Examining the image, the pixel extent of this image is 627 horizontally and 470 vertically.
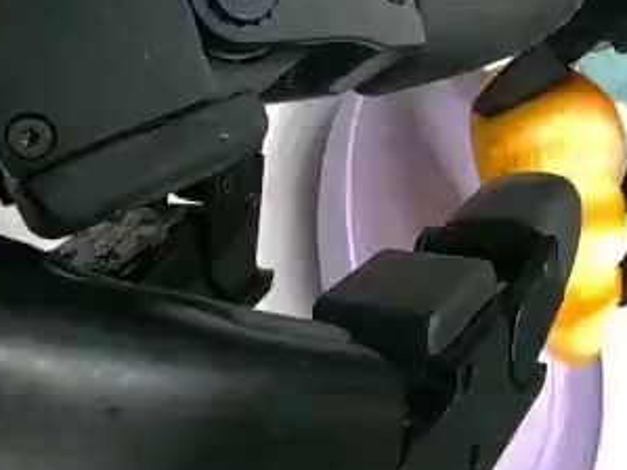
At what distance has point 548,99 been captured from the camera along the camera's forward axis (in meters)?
0.243

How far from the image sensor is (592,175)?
241 millimetres

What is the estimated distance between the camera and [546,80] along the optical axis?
9.59 inches

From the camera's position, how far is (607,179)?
243mm

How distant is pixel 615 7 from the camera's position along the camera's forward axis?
236mm

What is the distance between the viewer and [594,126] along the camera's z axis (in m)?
0.242

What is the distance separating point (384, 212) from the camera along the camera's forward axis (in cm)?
27.7
